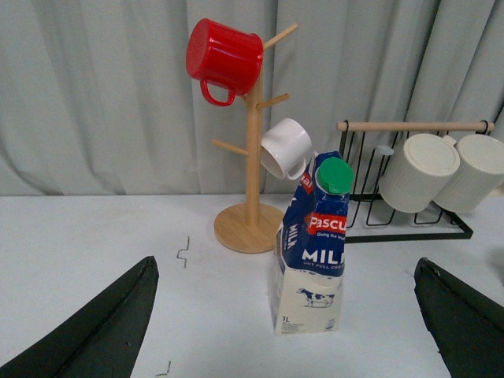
(1) gripper pushed 0.7 meters where it points... still short of the cup at x=223, y=54? (Y/N)
Solution: N.
(2) Compute the up-down displacement of the cup at x=223, y=54 from the gripper's pointing axis in the end effector's frame.
Solution: 0.030 meters up.
(3) In image terms, is the cup at x=223, y=54 left of the end effector? (Y/N)
Solution: Y.
